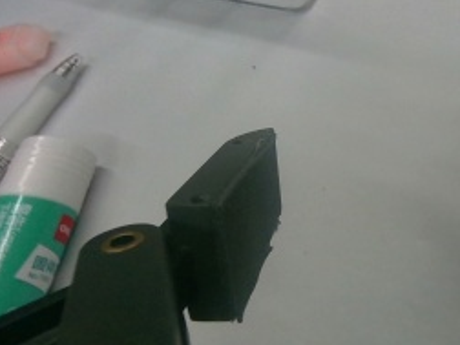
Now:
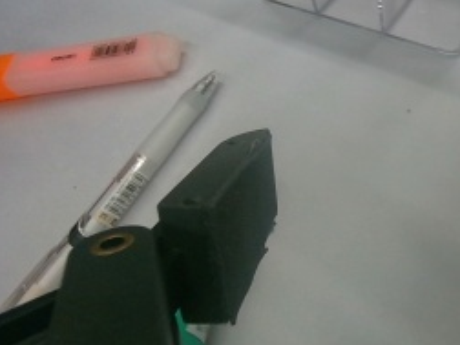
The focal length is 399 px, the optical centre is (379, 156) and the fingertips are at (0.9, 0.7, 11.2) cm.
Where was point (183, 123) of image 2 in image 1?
[46, 105]
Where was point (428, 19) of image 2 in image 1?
out of view
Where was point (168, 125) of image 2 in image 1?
[28, 107]
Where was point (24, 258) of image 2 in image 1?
out of view
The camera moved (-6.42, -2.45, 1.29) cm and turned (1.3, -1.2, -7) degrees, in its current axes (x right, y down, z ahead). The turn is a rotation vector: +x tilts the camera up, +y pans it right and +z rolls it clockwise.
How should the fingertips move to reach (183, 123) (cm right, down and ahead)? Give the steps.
Match in image 1: (46, 105)
Lens distortion: small
Without the rotation = (46, 105) rotated by (-1.3, 1.2, 7) degrees = (69, 76)
Disparity in x = 69 − 183 = -114 px
Pixels from centre = 69 − 379 = -310 px
Depth = (focal length × move right − pixels from centre × move ahead) / disparity = (399 × (-6.42) − (-310) × 1.29) / (-114) = (-2561.58 − (-399.9)) / (-114) = -2161.68 / (-114) = 19.0 cm
Right of the camera = (x − centre x) × depth / focal length = (183 − 379) × 19.0 / 399 = -9.3 cm
Down from the camera = (y − centre y) × depth / focal length = (123 − 156) × 19.0 / 399 = -1.6 cm
Offset = (right, down, depth) − fingertips = (-9.3, -1.6, 19.0) − (0.9, 0.7, 11.2) = (-10.2, -2.3, 7.8) cm
Between the fingers? no
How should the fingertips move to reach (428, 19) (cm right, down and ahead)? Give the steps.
Match in image 1: out of view, so can't triangulate
Estimated depth ≈ 20.0 cm
Right of the camera = (x − centre x) × depth / focal length = (428 − 379) × 20.0 / 399 = 2.5 cm
Down from the camera = (y − centre y) × depth / focal length = (19 − 156) × 20.0 / 399 = -6.9 cm
Offset = (right, down, depth) − fingertips = (2.5, -6.9, 20.0) − (0.9, 0.7, 11.2) = (1.6, -7.6, 8.8) cm
Between the fingers? no
